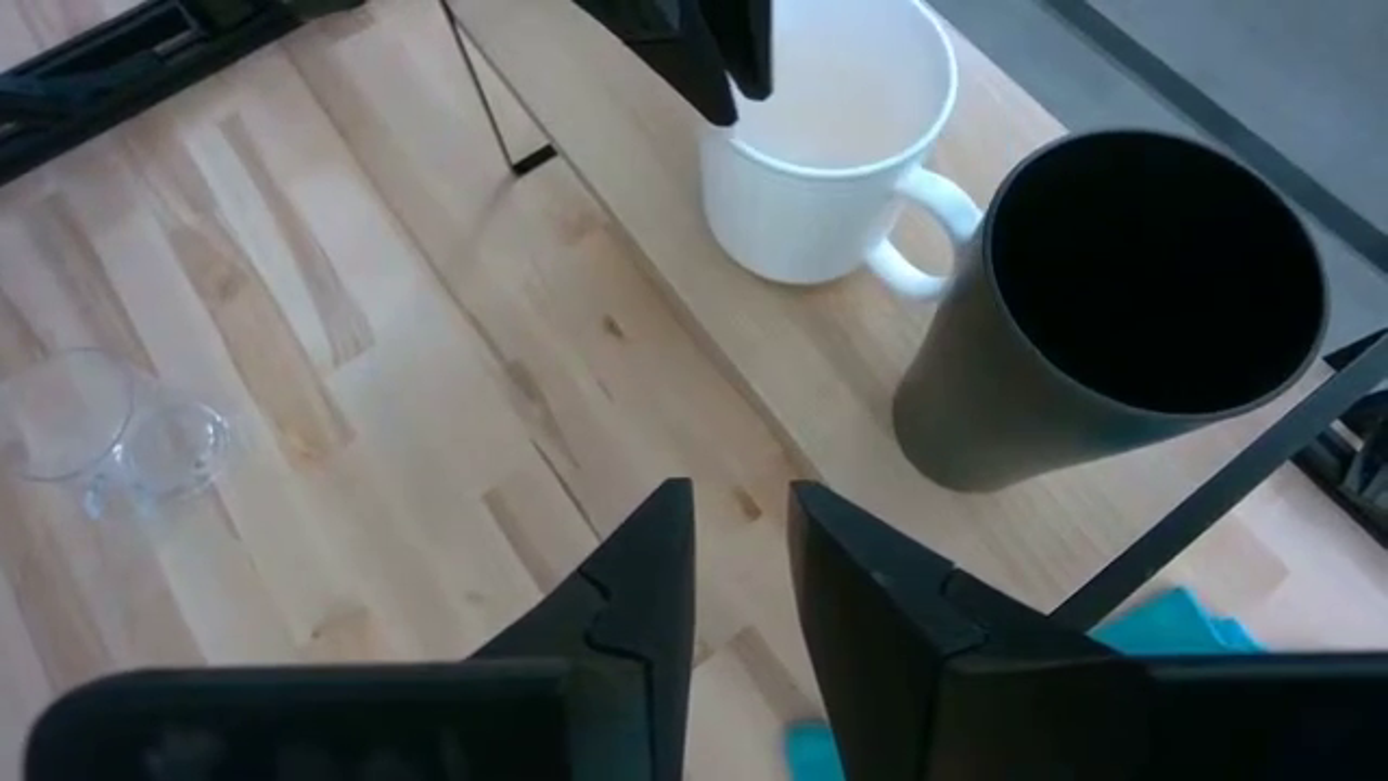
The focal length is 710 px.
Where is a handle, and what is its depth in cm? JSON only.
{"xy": [922, 185], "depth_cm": 23.1}
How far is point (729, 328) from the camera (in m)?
0.302
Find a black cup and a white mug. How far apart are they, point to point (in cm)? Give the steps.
Black cup: pixel (1131, 324), depth ≈ 20.9 cm
White mug: pixel (797, 231), depth ≈ 25.6 cm
Gap across the image ≈ 10.1 cm
Depth gap = 25.6 - 20.9 = 4.7 cm
Total distance = √(gap across the image² + depth gap²) = √(10.1² + 4.7²) = 11.1 cm
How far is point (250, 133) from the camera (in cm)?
53.0
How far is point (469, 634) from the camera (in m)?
0.404
